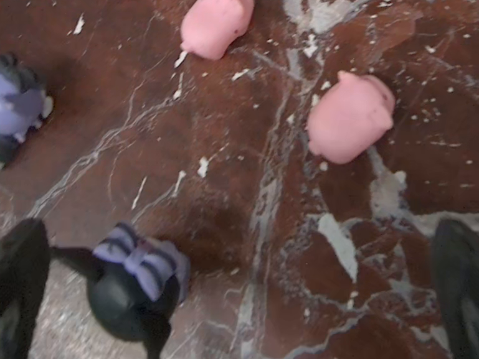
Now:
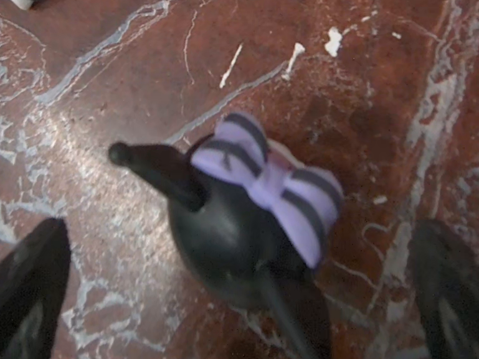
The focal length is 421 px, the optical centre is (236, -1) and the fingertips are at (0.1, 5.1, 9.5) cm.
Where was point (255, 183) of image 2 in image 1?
[126, 259]
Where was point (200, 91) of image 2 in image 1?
[119, 213]
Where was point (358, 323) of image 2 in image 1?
out of view
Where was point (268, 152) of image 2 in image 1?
[139, 242]
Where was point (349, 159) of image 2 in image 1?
[215, 246]
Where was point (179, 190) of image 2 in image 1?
[86, 271]
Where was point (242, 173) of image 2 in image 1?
[119, 255]
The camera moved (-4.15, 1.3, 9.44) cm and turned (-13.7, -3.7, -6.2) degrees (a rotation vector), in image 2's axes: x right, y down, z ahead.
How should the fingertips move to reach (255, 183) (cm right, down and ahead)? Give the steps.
Same point in image 1: (126, 259)
Lens distortion: small
Corrected for the turn = (126, 259) rotated by (13.7, 3.7, 6.2) degrees = (145, 123)
Disparity in x = 145 - 255 = -110 px
Pixels from centre = 145 - 236 = -91 px
Depth = (focal length · move right - pixels from centre · move ahead) / disparity = (421 · (-4.15) - (-91) · 9.44) / (-110) = (-1747.15 - (-859.04)) / (-110) = -888.11 / (-110) = 8.1 cm
Right of the camera ≈ 0.4 cm
Down from the camera ≈ 3.3 cm
Offset = (right, down, depth) - fingertips = (0.4, 3.3, 8.1) - (0.1, 5.1, 9.5) = (0.3, -1.8, -1.4) cm
Is that point where the fingertips would close? no
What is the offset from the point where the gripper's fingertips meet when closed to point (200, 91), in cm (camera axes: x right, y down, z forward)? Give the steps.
Same point in image 1: (119, 213)
Lens distortion: small
Corrected for the turn = (119, 213) rotated by (13.7, 3.7, 6.2) degrees = (141, 85)
Disparity in x = 141 - 200 = -59 px
Pixels from centre = 141 - 236 = -95 px
Depth = (focal length · move right - pixels from centre · move ahead) / disparity = (421 · (-4.15) - (-95) · 9.44) / (-59) = (-1747.15 - (-896.8)) / (-59) = -850.35 / (-59) = 14.4 cm
Right of the camera ≈ -1.2 cm
Down from the camera ≈ 3.0 cm
Offset = (right, down, depth) - fingertips = (-1.2, 3.0, 14.4) - (0.1, 5.1, 9.5) = (-1.3, -2.1, 4.9) cm
Is that point where the fingertips would close? no
